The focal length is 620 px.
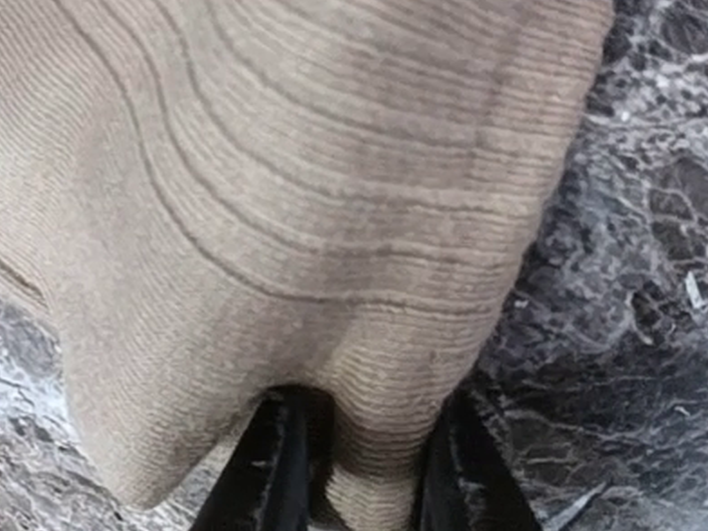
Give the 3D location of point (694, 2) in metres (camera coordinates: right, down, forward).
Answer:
(0.046, -0.034, 0.069)

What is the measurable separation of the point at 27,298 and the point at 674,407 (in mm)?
108

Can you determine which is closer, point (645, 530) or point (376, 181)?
point (376, 181)

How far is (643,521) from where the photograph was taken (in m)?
0.092

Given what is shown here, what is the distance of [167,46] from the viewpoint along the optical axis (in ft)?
0.238

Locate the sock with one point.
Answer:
(215, 134)

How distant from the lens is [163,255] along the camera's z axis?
0.241ft

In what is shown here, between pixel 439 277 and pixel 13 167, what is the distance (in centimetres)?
7.0

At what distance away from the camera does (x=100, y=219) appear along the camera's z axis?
0.266 feet

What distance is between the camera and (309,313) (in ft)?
0.243

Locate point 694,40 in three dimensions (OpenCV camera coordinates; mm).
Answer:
(46, -29, 71)

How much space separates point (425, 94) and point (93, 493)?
105 mm

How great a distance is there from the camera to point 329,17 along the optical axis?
6.1 centimetres

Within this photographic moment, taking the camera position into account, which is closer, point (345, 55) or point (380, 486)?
point (345, 55)

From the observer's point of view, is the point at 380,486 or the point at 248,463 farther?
the point at 380,486

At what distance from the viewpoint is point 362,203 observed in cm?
6.9

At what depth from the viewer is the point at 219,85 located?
0.221 ft

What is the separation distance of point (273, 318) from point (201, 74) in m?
0.030
